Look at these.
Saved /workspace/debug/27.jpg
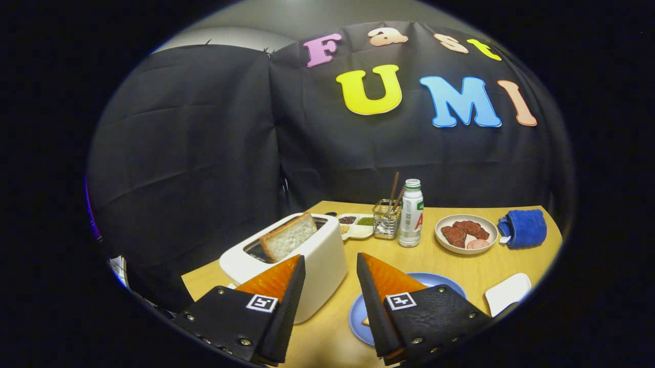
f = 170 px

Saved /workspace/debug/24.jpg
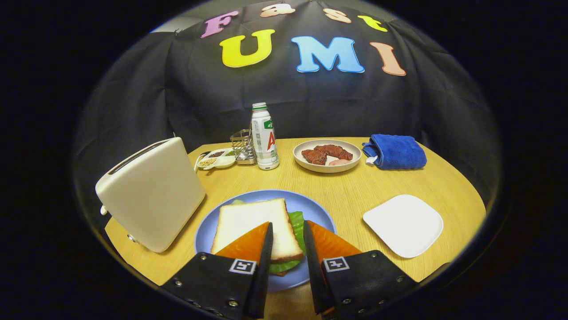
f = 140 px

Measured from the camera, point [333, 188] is 30.6 centimeters away.
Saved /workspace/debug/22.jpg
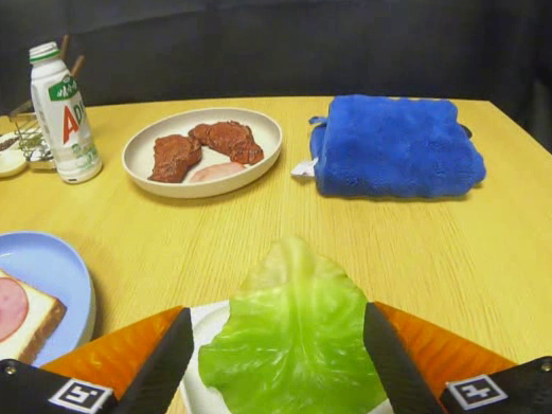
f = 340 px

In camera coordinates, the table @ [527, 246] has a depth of 26.6 centimeters.
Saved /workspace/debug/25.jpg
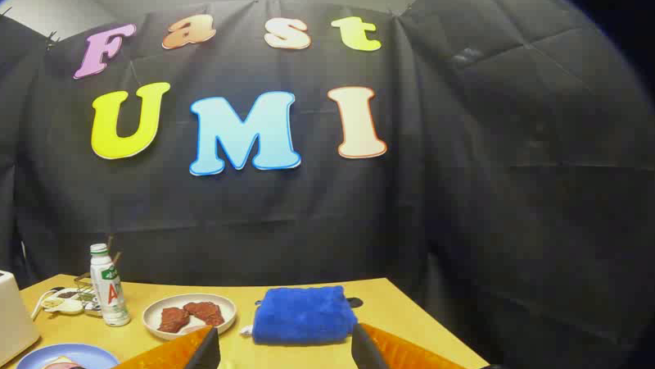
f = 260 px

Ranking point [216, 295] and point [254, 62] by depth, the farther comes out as point [254, 62].
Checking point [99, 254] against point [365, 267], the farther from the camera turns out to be point [365, 267].
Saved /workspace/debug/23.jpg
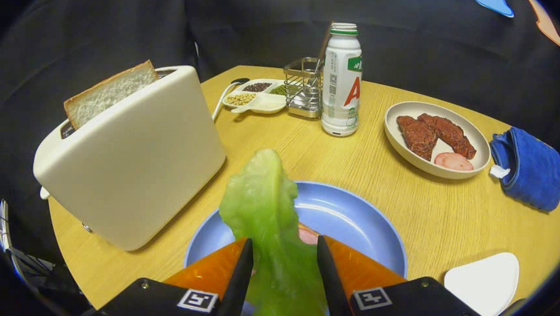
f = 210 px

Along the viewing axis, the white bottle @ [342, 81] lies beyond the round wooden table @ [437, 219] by 7.5 centimeters.
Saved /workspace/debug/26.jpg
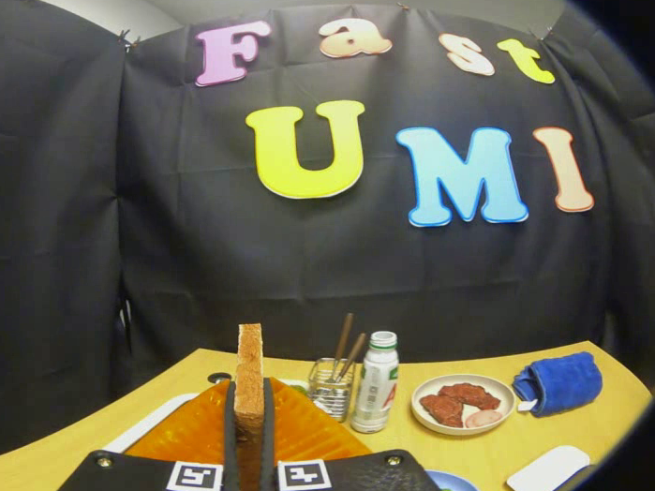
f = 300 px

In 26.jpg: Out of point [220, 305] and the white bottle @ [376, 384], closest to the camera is the white bottle @ [376, 384].
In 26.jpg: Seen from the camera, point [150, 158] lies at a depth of 71.8 centimeters.
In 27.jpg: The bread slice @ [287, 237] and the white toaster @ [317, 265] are 6.3 centimeters apart.
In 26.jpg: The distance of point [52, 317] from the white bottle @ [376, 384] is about 73.3 centimeters.
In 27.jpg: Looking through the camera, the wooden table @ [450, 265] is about 26.3 centimeters away.
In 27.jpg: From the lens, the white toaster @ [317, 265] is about 20.4 centimeters away.
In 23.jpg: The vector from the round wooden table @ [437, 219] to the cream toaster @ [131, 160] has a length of 34.6 centimeters.
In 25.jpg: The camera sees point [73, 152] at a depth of 59.8 centimeters.
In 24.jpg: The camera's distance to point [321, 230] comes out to 11.5 centimeters.
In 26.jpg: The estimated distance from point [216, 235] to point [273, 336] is 32.9 centimeters.
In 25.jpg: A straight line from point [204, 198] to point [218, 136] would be 22.9 centimeters long.
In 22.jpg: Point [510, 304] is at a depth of 21.9 centimeters.
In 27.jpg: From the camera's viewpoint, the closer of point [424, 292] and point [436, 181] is point [424, 292].
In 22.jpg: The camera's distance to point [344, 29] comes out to 55.9 centimeters.
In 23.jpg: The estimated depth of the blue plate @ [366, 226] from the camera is 19.2 centimeters.
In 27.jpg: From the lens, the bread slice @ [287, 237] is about 21.5 centimeters away.
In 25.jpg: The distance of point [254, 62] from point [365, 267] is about 88.5 centimeters.
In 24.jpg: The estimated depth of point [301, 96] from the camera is 61.9 centimeters.
